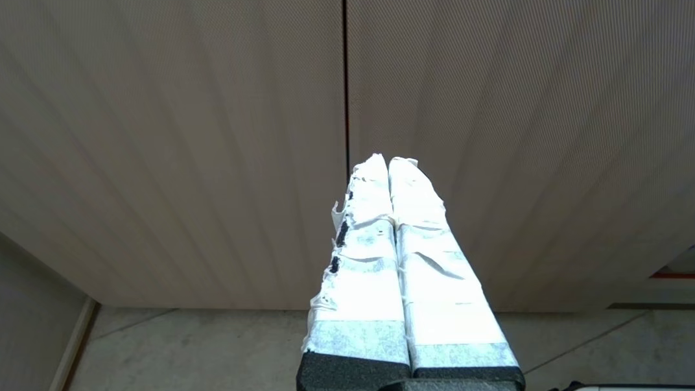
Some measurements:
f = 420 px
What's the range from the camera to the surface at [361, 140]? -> Around 35.2 cm.
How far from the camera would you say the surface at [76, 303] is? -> Around 72.2 cm.
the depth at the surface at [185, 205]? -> Around 44.4 cm.
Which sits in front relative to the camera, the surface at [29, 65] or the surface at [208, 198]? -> The surface at [29, 65].
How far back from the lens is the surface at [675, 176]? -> Around 38.8 cm.
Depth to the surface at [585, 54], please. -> Around 27.8 cm.
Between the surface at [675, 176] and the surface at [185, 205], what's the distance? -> Around 47.8 cm.
